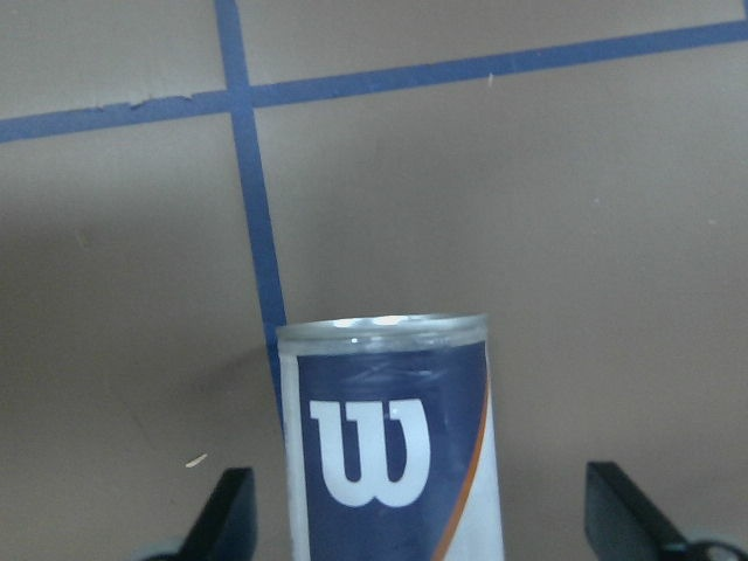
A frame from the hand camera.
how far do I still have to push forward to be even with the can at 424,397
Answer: It's 4.9 cm.
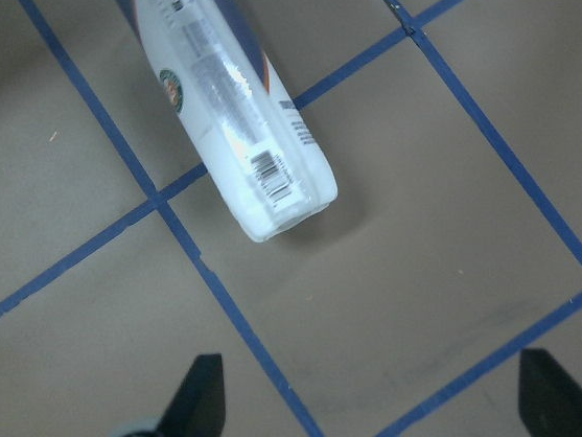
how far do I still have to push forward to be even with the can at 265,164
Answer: It's 15.2 cm.
